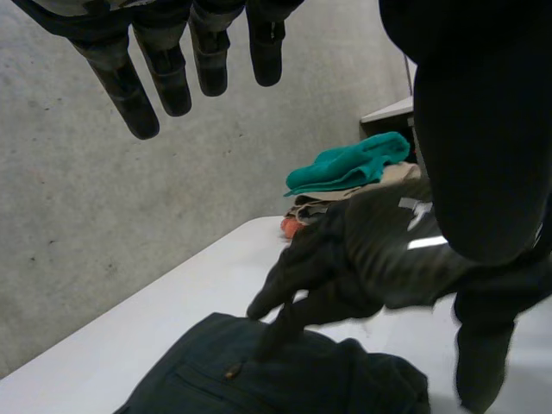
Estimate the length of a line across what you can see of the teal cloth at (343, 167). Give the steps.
Physical span ≈ 25.3 cm
Endpoints: (287, 185), (409, 148)
Span in pixels = √((409 − 287)² + (185 − 148)²) = 127 px
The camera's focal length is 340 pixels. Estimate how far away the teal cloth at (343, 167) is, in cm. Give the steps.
Distance = focal length × physical span ÷ span in pixels = 340 × 25.3 ÷ 127 = 67.7 cm
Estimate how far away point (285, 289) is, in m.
0.22
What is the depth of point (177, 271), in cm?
77.1
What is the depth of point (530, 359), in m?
0.30
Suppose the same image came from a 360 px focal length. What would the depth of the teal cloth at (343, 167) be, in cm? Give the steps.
Distance = focal length × physical span ÷ span in pixels = 360 × 25.3 ÷ 127 = 71.7 cm
